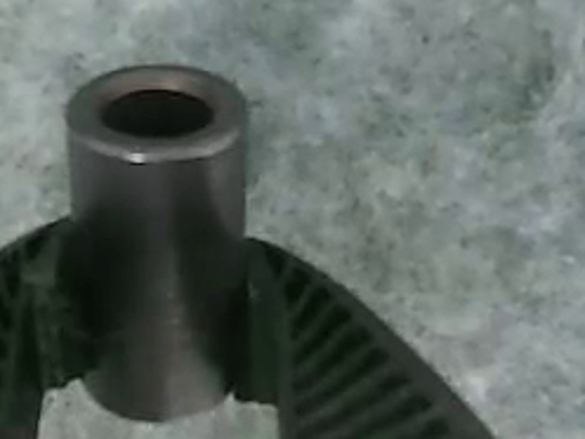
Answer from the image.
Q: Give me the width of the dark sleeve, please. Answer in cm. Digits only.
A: 2
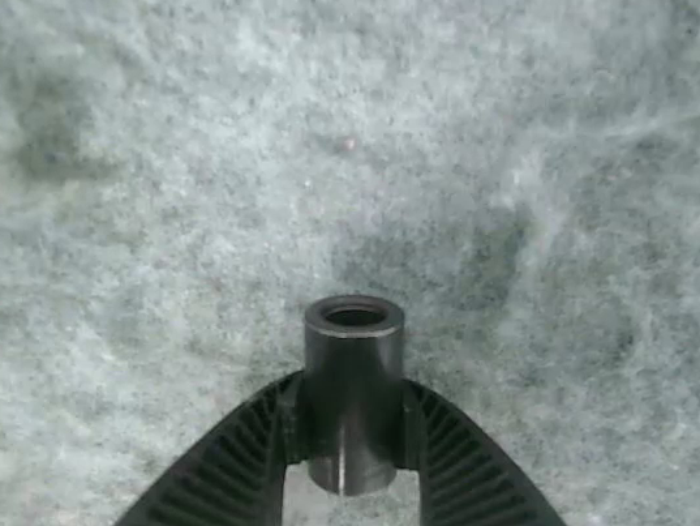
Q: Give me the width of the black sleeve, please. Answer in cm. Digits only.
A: 2
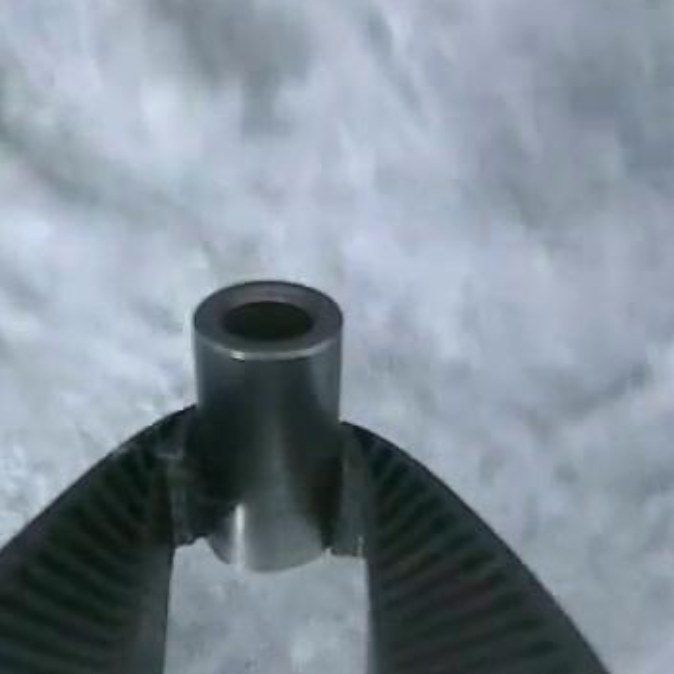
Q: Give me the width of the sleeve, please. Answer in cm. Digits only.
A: 2
